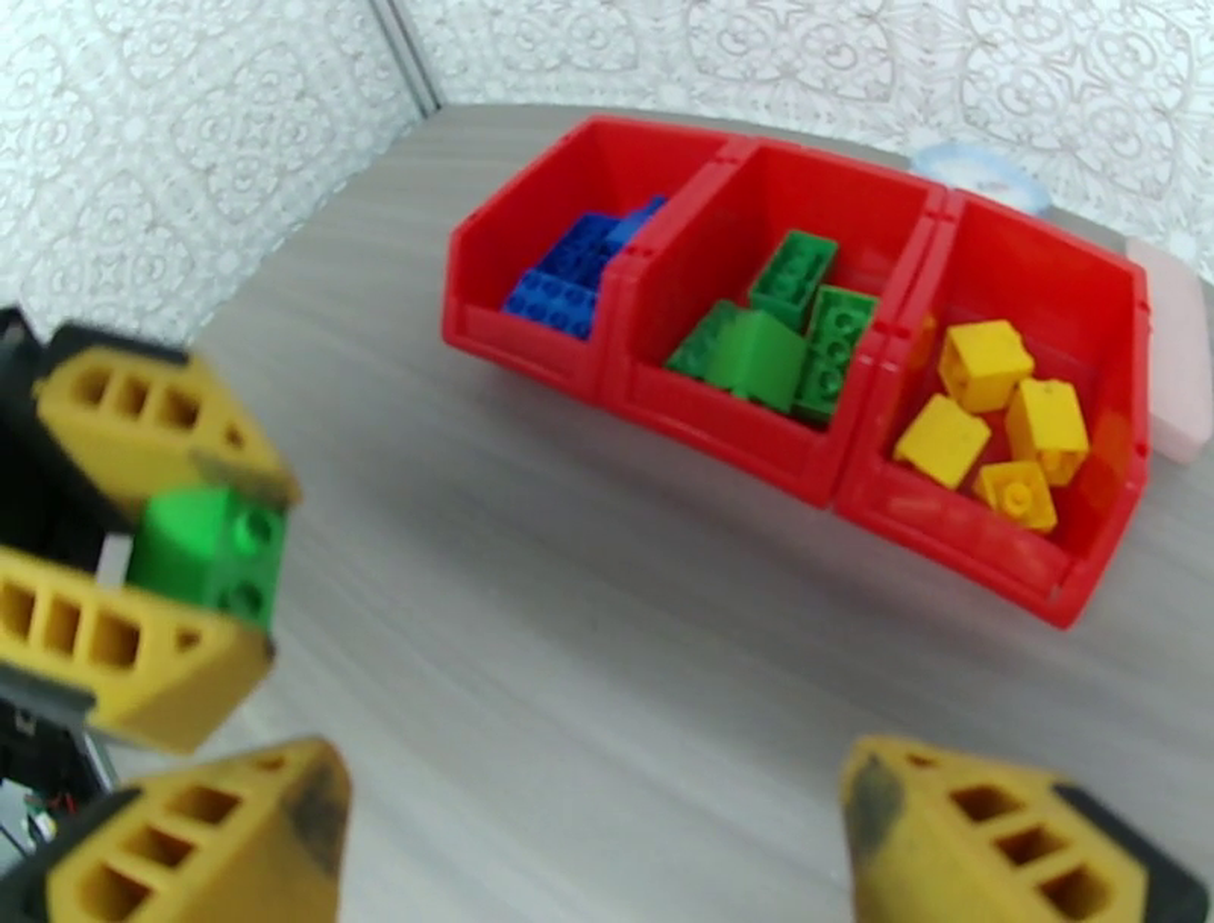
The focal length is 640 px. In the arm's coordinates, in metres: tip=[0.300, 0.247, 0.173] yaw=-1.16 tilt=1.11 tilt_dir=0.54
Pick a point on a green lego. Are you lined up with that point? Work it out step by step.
Green lego: at (208, 545)
Where the gripper would land if lowered straight down: (717, 819)
Error right in the image ≈ -0.068 m
Error up in the image ≈ 0.033 m
Image right, in the arm's axes = (cos(yaw), sin(yaw)) = (cos(-1.16), sin(-1.16)) = (0.399, -0.917)
Image up, in the arm's axes = (-sin(yaw), cos(yaw)) = (0.917, 0.399)
Move = error right × image right + error up × image up = -0.068 × (0.399, -0.917) + 0.033 × (0.917, 0.399) = (0.003, 0.076) m
Goal = tip + move = (0.300, 0.247) + (0.003, 0.076) = (0.303, 0.323) m
Length of the move = √(0.003² + 0.076²) = 0.076 m
Lined up (within 0.02 m)? 0.076 ≥ 0.02, so no
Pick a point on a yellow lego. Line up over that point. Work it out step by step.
Yellow lego: at (984, 357)
Where the gripper would land if lowered straight down: (717, 819)
Error right in the image ≈ 0.155 m
Error up in the image ≈ 0.177 m
Image right, in the arm's axes = (cos(yaw), sin(yaw)) = (cos(-1.16), sin(-1.16)) = (0.399, -0.917)
Image up, in the arm's axes = (-sin(yaw), cos(yaw)) = (0.917, 0.399)
Move = error right × image right + error up × image up = 0.155 × (0.399, -0.917) + 0.177 × (0.917, 0.399) = (0.224, -0.072) m
Goal = tip + move = (0.300, 0.247) + (0.224, -0.072) = (0.524, 0.175) m
Length of the move = √(0.224² + (-0.072)²) = 0.235 m
Already lined up (within 0.02 m)? 0.235 ≥ 0.02, so no
